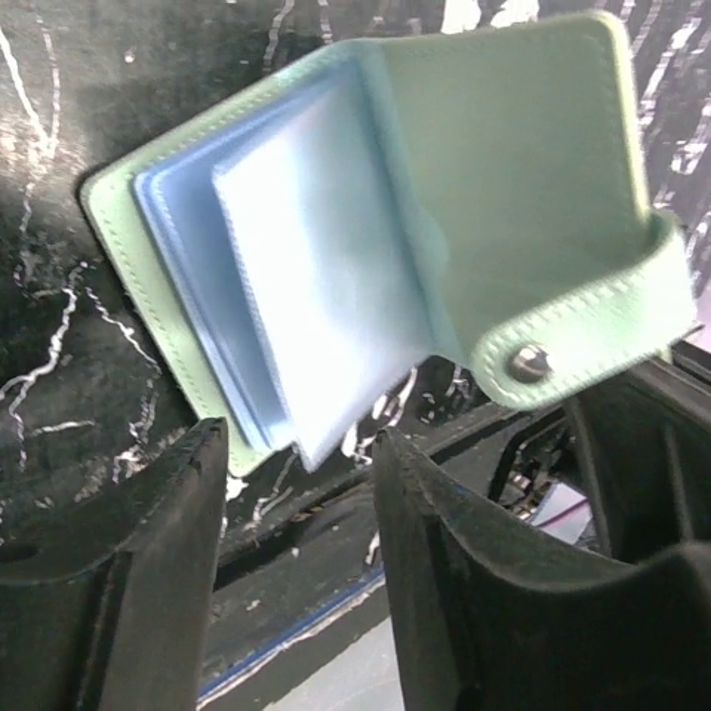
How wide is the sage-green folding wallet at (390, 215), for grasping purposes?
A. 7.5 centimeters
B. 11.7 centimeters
B
